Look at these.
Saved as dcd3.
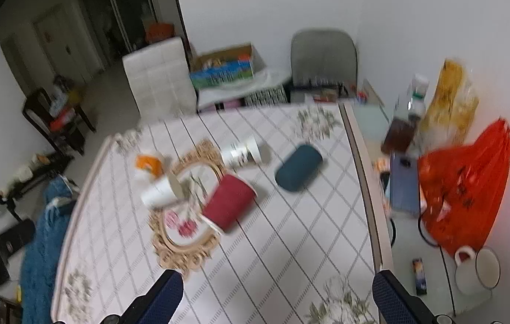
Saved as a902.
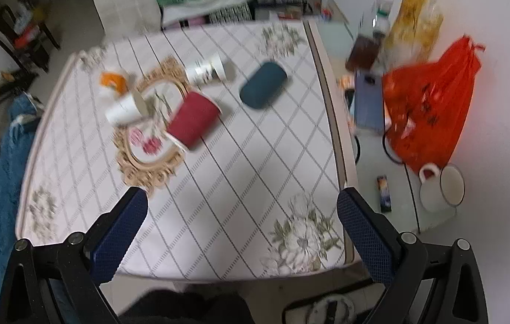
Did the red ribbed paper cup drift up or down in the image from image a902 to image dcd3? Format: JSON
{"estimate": "down"}
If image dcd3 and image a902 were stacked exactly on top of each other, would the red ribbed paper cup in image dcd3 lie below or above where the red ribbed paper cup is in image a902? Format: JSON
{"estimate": "below"}
